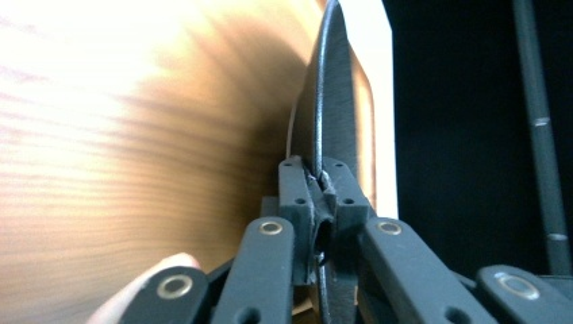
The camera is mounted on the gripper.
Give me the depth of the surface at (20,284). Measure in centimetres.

Depth: 7.2 cm.

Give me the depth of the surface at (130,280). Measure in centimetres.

Depth: 9.6 cm.

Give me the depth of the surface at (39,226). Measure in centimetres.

Depth: 7.6 cm.

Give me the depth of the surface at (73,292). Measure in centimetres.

Depth: 8.2 cm.

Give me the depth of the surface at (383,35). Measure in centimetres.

Depth: 55.3 cm.

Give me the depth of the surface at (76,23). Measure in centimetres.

Depth: 8.6 cm.

